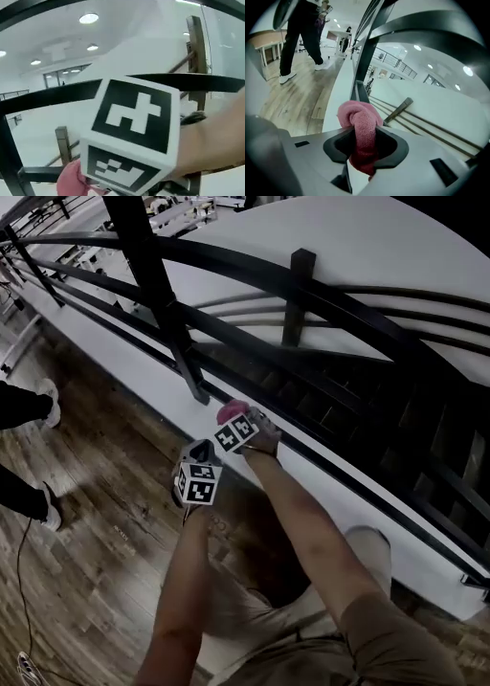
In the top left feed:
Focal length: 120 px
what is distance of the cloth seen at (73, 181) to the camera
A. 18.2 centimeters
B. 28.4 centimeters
A.
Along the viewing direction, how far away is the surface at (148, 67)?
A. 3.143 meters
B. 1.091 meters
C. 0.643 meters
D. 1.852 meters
D.
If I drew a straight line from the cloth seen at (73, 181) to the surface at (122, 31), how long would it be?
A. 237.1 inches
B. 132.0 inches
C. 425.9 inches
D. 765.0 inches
A.
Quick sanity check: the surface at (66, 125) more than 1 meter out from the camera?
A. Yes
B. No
A.
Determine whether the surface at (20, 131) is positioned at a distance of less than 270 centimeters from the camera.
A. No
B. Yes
B.
